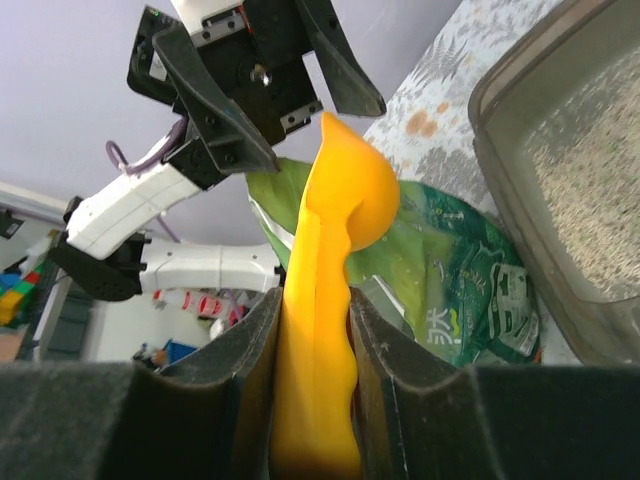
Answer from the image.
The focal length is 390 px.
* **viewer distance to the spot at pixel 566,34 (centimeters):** 39
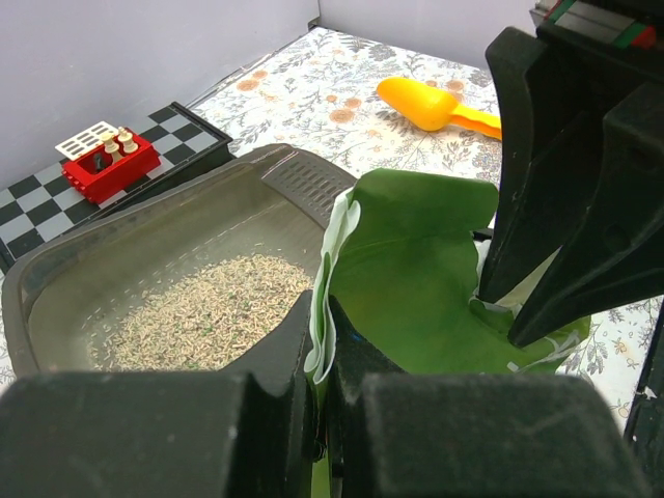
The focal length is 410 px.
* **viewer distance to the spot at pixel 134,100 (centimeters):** 65
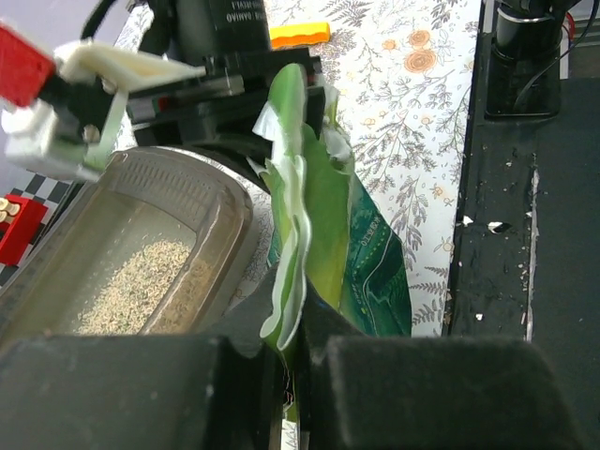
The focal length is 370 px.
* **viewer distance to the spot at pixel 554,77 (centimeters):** 39
